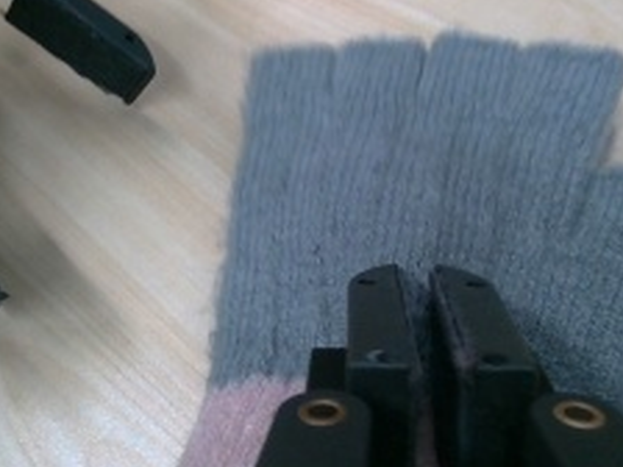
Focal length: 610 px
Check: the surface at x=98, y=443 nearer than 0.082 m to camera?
no

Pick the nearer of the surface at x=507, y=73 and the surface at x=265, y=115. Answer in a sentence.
Weighing the surface at x=507, y=73 against the surface at x=265, y=115 for camera distance, the nearer is the surface at x=507, y=73.

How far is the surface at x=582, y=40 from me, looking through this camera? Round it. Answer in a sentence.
In camera coordinates, the surface at x=582, y=40 has a depth of 0.18 m.

